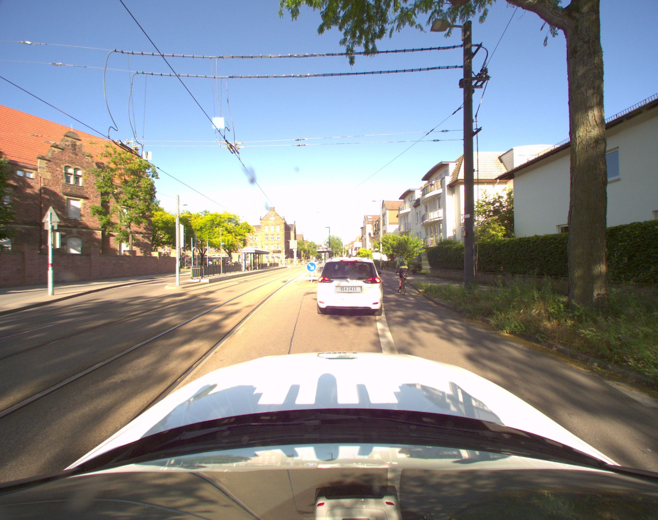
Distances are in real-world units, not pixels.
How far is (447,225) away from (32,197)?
151ft

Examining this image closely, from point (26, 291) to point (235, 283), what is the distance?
33.3ft

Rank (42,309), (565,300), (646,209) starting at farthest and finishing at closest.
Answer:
(646,209)
(42,309)
(565,300)

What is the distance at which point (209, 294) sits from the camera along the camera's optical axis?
1193cm

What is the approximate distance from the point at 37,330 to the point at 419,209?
3382 centimetres

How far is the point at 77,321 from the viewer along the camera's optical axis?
6864mm

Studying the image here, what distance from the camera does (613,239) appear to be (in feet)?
22.5

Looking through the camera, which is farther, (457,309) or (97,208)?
(97,208)

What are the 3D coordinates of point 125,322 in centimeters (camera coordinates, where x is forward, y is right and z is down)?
(656, -555, 167)

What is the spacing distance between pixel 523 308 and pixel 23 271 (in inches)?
979

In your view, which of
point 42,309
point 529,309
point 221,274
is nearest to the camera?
point 529,309

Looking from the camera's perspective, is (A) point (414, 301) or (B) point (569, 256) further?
(A) point (414, 301)

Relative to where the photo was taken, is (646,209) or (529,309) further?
(646,209)

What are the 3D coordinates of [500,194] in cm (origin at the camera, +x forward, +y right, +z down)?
(1955, 1322, -500)

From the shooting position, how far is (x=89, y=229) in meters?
31.7

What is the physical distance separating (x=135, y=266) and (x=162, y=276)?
252cm

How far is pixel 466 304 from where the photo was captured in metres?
6.88

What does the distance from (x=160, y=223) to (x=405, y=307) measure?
67169 mm

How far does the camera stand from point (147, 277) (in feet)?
81.2

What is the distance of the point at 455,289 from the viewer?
27.6ft

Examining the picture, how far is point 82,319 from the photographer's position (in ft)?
23.1

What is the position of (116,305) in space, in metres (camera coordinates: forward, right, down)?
(9.29, -8.20, 1.73)

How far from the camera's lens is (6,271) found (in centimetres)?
1417
